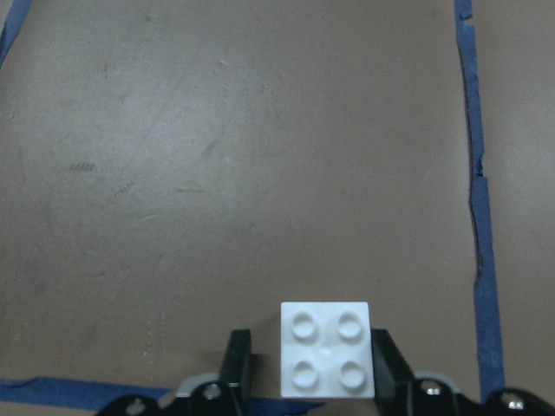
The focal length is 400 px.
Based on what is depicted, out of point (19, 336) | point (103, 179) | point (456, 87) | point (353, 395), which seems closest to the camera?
point (353, 395)

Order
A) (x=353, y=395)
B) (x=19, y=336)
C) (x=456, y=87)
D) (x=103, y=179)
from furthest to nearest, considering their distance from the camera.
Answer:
(x=456, y=87)
(x=103, y=179)
(x=19, y=336)
(x=353, y=395)

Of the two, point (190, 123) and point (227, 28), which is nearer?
point (190, 123)

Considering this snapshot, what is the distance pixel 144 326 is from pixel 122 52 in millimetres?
140

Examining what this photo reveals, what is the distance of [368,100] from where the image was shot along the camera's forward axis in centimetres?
20.1

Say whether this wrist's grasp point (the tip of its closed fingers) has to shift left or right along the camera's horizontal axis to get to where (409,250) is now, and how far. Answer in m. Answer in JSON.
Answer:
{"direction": "right", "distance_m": 0.044}

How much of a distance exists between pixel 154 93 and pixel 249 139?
0.054 metres

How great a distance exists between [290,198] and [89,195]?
3.58 inches

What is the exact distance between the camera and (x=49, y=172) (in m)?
0.184

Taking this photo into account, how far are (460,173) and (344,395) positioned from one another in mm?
114

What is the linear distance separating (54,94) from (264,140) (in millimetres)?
108

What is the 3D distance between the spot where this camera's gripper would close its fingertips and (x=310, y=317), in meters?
0.027

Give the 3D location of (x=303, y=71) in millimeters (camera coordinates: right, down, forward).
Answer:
(11, -69, 206)

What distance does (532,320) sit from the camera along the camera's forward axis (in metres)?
0.165

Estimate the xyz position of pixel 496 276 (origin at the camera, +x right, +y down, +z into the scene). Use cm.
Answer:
(9.1, 3.1, 17.1)

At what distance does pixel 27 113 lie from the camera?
19.5 centimetres

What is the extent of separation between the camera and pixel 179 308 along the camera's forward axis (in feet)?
0.539

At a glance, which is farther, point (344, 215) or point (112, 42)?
point (112, 42)

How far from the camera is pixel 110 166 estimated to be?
0.610ft

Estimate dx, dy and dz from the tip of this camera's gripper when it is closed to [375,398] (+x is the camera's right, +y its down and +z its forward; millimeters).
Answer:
(22, 9, -18)

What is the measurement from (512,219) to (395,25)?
11.9cm

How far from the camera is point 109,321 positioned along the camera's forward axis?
0.162m

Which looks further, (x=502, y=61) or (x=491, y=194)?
(x=502, y=61)

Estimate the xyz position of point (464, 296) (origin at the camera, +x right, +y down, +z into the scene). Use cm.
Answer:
(7.6, 3.8, 16.8)

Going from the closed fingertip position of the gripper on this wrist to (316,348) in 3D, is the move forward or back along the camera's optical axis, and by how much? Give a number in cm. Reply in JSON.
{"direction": "back", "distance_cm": 2.1}

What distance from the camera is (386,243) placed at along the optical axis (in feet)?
0.575

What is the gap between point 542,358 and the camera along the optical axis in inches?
6.30
